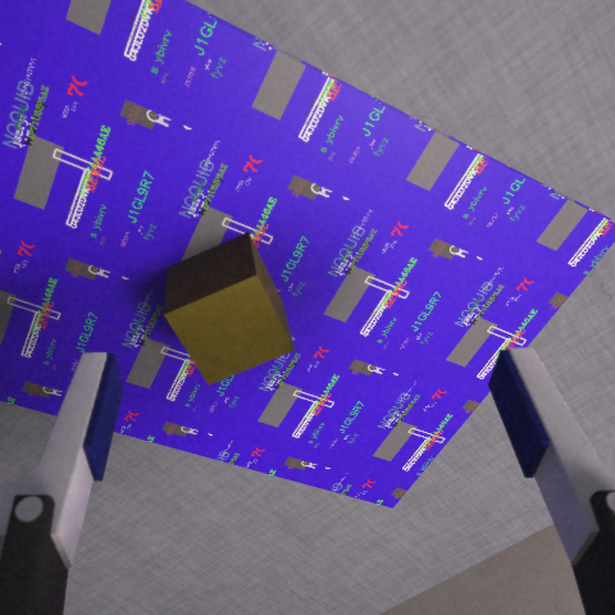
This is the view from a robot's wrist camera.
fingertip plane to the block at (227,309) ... 38 millimeters
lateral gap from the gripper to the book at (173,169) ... Left: 38 millimeters
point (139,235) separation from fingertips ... 84 millimeters
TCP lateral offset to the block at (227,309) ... Left: 20 millimeters
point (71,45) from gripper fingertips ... 110 millimeters
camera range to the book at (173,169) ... 186 millimeters
